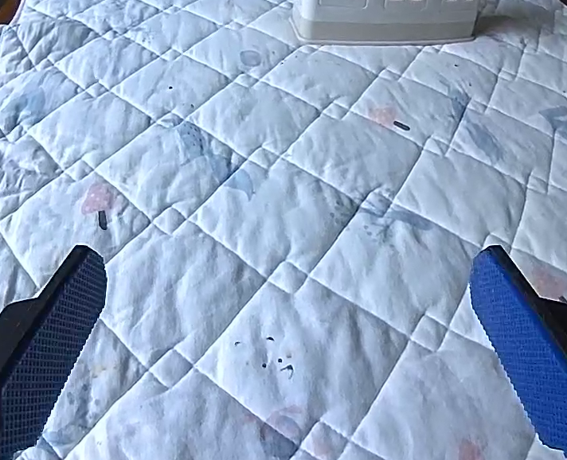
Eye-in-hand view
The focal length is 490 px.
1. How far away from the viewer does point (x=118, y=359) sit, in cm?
~22.1 cm
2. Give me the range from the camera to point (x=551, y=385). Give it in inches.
~3.0 in
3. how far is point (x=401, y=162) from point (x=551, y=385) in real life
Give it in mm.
~262 mm
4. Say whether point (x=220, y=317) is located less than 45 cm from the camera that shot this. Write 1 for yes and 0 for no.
1
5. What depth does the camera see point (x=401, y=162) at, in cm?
~32.5 cm
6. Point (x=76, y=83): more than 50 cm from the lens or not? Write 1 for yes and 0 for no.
0
